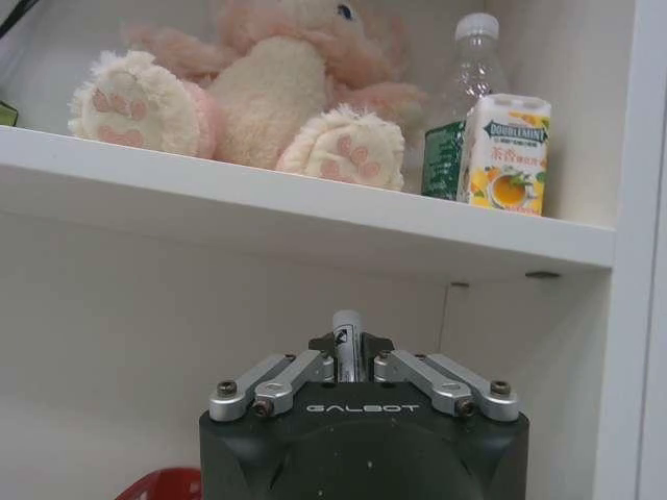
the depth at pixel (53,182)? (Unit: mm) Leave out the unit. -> 206
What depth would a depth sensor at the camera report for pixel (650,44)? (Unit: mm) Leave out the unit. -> 195
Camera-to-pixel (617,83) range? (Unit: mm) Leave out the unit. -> 201
